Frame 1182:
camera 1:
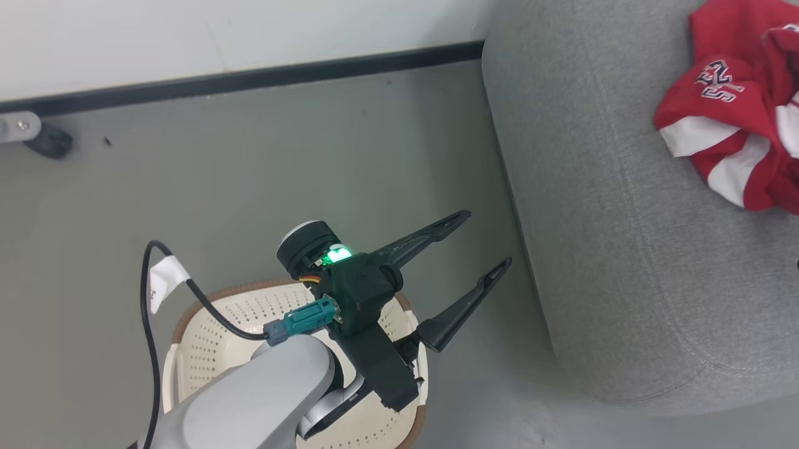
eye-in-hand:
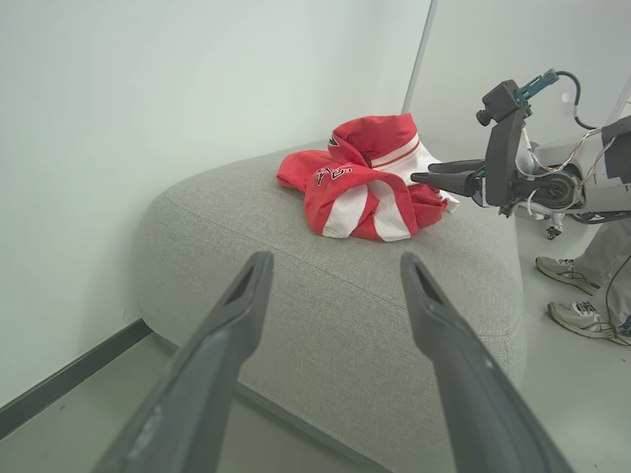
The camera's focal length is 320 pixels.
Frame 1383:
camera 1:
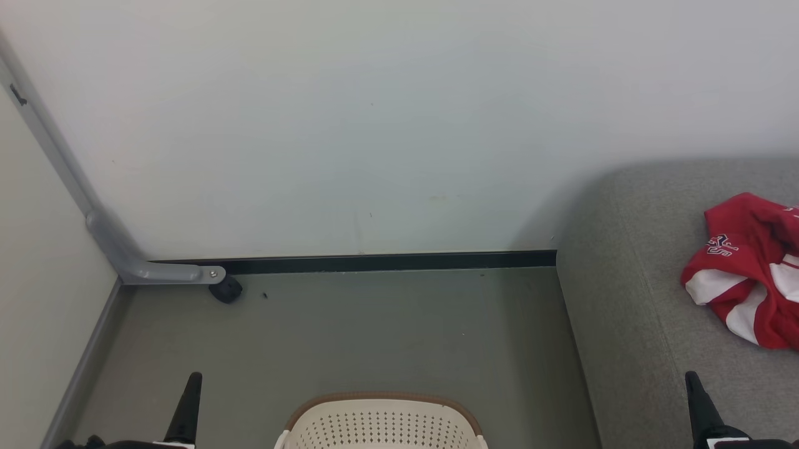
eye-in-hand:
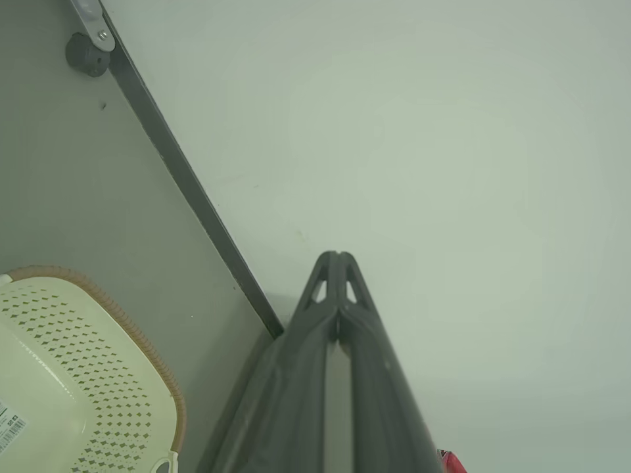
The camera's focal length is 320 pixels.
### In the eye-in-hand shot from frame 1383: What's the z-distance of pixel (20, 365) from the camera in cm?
40.1 cm

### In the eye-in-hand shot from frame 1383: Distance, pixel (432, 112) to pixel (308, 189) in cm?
27.0 cm

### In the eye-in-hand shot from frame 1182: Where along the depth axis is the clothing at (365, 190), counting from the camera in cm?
39.5 cm

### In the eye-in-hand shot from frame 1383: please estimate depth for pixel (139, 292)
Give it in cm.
58.5 cm

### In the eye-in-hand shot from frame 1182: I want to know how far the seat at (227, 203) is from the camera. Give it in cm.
45.7 cm

